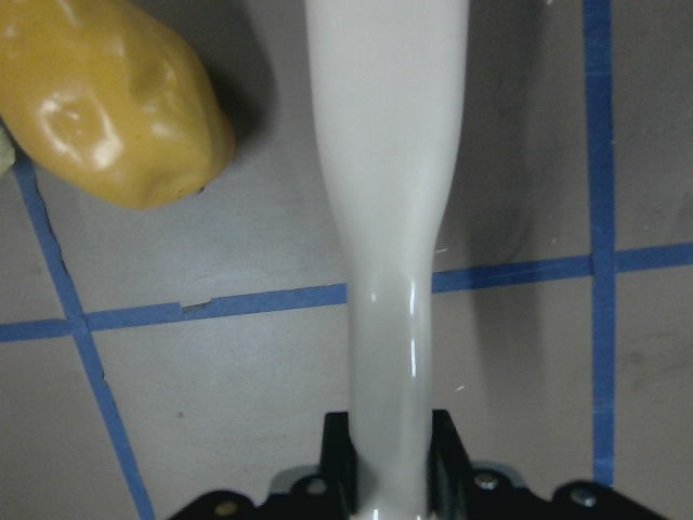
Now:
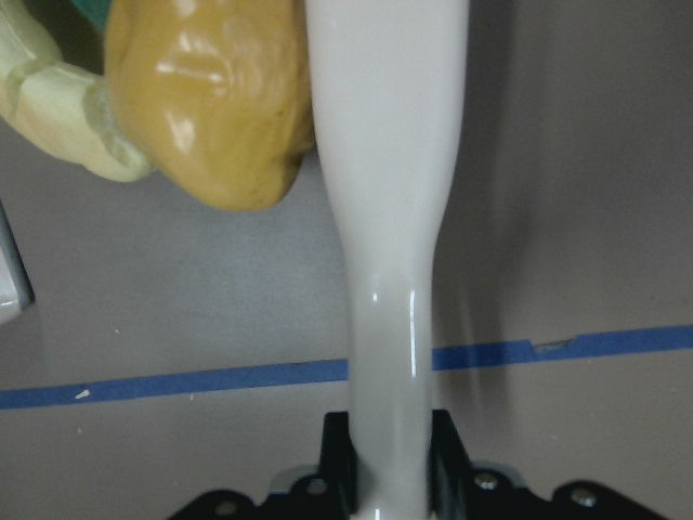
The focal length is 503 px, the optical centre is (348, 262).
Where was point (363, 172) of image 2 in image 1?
moved
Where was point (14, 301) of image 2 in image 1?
out of view
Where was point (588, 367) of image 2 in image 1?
[229, 324]
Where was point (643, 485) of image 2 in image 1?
[292, 420]
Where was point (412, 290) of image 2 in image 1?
moved
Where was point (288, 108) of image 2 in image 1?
out of view
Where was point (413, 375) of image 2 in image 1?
moved
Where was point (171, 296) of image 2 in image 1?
out of view
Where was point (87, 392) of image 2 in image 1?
out of view
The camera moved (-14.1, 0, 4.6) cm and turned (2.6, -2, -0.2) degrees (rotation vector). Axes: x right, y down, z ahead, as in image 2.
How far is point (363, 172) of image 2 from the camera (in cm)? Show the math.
Same point in image 1: it moved, so can't triangulate
Depth: about 12.2 cm
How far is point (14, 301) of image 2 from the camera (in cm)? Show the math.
Same point in image 1: out of view, so can't triangulate
Depth: about 21.8 cm
